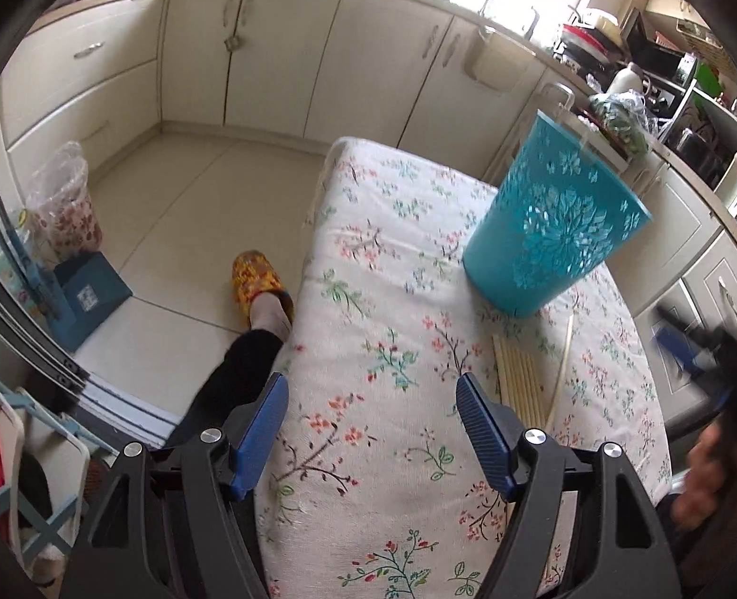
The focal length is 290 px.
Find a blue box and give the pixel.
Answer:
(88, 293)

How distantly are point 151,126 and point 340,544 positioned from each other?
5.054ft

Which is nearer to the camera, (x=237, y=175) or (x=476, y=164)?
(x=237, y=175)

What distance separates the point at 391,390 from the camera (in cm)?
17.5

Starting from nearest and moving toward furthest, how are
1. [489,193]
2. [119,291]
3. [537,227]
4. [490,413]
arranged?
[490,413]
[537,227]
[489,193]
[119,291]

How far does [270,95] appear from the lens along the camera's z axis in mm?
882

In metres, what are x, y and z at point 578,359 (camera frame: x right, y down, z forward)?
(0.228, 0.065, 0.252)

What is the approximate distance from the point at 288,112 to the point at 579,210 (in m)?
1.141

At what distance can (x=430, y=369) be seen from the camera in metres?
0.193

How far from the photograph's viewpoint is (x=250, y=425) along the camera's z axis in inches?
3.11

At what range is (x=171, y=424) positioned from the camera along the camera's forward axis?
0.448 metres

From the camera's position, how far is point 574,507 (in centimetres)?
14.8

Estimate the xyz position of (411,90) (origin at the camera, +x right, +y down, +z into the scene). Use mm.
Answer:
(151, -747, 837)

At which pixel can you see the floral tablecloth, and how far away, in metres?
[396, 288], 0.225 metres

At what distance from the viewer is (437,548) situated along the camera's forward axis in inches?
4.70

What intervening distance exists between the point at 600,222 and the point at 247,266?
606 mm

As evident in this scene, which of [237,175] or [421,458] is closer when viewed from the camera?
[421,458]

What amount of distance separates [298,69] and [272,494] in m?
1.177

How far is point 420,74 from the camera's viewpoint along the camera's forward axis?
78.3 centimetres

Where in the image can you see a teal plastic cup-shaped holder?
[553, 222]
